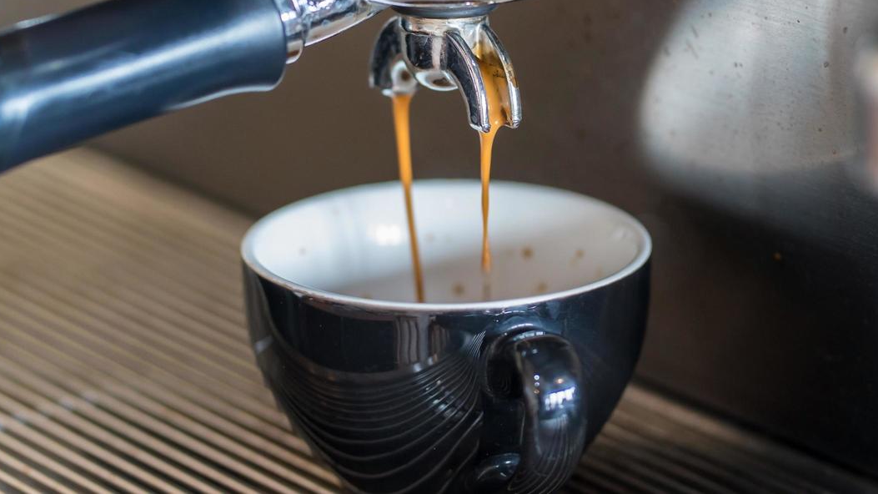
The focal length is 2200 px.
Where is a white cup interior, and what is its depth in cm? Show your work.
Position in the image: (447, 245)
Edge pixels: (241, 249), (649, 242)
Size in pixels = √((649 − 241)² + (249 − 242)²) = 408 px
True size ≈ 9.9 cm
Depth = focal length × true size ÷ size in pixels = 2200 × 9.9 ÷ 408 = 53.4 cm
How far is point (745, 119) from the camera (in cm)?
51.8
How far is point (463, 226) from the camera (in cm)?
53.9
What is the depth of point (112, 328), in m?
0.594
